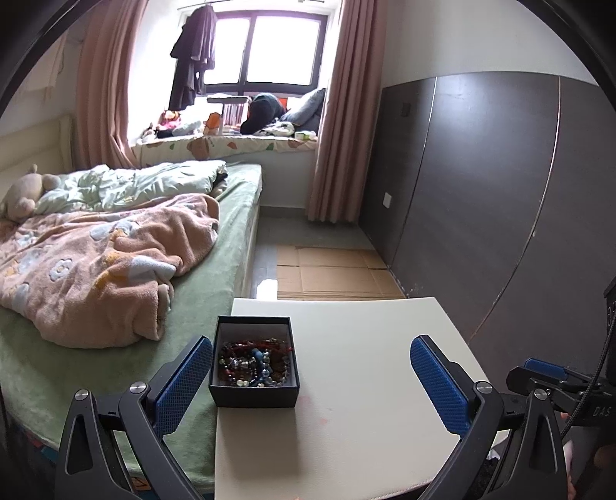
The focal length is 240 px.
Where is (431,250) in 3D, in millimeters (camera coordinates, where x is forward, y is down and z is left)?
(1012, -80, -573)

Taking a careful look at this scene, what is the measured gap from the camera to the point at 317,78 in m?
1.993

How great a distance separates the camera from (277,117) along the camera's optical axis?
1.860 metres

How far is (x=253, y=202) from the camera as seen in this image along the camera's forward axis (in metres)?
1.019

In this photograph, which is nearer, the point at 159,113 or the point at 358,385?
the point at 358,385

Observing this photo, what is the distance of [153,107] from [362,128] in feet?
6.591

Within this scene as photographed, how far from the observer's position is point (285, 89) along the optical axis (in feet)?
6.720

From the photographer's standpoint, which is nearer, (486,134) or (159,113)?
(486,134)

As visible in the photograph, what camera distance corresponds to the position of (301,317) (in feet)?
1.361

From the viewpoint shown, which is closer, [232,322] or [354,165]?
[232,322]

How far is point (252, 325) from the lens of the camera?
32.8 cm

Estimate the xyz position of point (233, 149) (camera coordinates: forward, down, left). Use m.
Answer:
(1.541, -0.875, 0.568)

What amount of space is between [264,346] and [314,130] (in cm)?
179.8

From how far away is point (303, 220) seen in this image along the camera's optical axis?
1.904 metres

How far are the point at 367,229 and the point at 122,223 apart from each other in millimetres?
1633

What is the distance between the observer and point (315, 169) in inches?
61.92

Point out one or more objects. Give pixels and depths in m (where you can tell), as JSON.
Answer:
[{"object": "white table", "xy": [365, 385], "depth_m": 0.310}, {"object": "dark panelled wall", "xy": [500, 212], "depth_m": 0.598}, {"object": "small black open box", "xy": [254, 390], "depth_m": 0.233}, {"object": "bed", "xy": [215, 277], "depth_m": 0.476}, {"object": "pink blanket", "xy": [96, 262]}]

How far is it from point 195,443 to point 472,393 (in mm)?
292
